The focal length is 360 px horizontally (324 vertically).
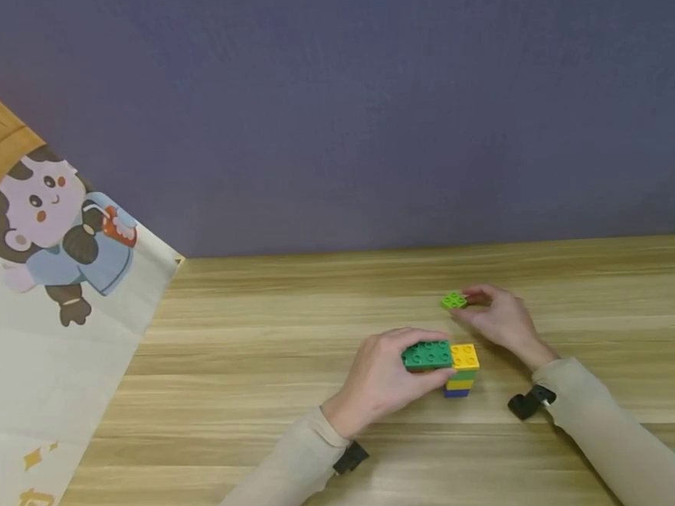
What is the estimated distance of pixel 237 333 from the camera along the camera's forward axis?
0.628m

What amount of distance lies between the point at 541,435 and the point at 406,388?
22.8cm

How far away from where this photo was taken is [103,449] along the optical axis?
0.531m

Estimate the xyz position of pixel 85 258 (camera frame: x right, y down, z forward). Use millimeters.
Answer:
(-380, 10, 564)

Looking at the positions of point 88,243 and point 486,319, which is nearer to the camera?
point 486,319

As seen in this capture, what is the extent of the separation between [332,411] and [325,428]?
0.020 metres

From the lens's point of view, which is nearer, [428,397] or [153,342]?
[428,397]

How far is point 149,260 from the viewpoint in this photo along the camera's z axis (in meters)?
0.706

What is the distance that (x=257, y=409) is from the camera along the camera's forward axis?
1.759ft

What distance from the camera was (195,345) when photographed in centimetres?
62.5

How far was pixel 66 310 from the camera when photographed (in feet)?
1.705

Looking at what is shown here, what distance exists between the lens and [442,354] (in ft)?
1.319

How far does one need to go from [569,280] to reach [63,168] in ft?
2.723

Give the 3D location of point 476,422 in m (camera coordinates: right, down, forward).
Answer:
(0.189, 0.256, 0.470)

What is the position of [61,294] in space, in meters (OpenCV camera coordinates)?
(-0.381, 0.064, 0.518)

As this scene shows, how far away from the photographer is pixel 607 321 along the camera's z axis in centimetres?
54.4

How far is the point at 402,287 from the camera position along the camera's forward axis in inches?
25.43

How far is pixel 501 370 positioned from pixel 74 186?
2.350ft

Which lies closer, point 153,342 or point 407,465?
point 407,465

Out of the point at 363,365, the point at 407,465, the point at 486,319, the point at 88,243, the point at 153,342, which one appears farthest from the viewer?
the point at 153,342

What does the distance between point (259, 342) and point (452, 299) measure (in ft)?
1.110

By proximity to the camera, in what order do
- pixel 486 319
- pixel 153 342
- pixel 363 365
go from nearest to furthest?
1. pixel 363 365
2. pixel 486 319
3. pixel 153 342

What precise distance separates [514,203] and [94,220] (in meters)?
0.794
